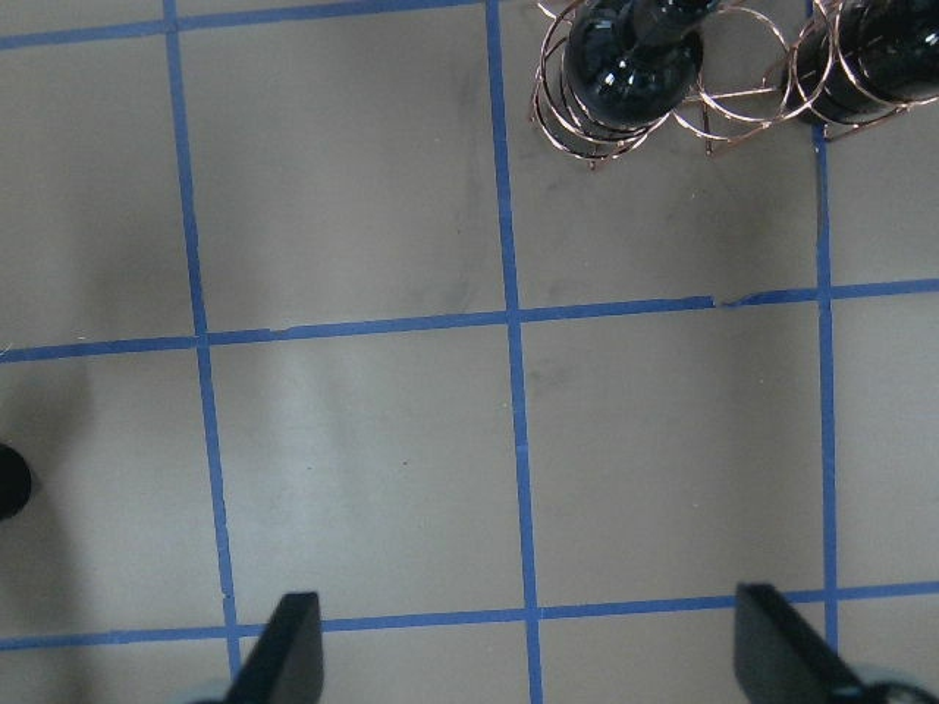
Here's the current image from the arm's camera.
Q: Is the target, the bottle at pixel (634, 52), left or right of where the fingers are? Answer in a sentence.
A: Relative to the gripper, the bottle at pixel (634, 52) is on the right.
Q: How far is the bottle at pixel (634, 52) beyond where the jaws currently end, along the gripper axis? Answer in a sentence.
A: The bottle at pixel (634, 52) lies ahead of the gripper tips, along the gripper axis, by 18.4cm.
